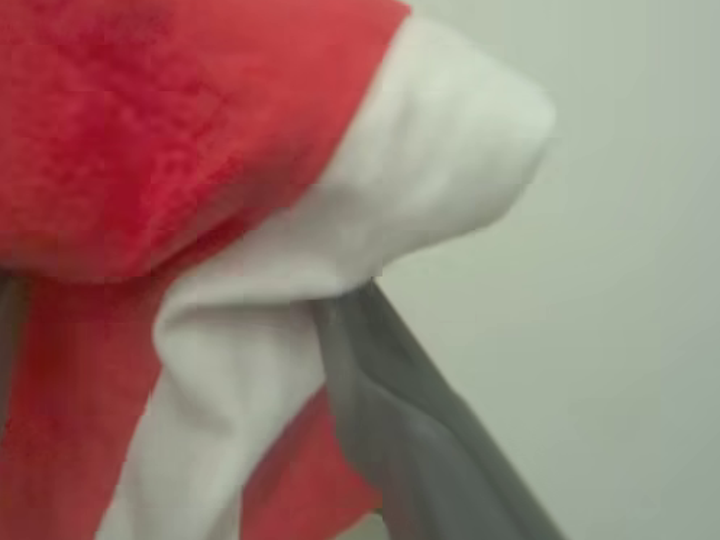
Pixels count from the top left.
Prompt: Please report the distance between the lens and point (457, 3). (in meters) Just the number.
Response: 0.557

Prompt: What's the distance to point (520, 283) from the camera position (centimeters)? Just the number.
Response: 63.4

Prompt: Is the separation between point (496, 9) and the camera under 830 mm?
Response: yes

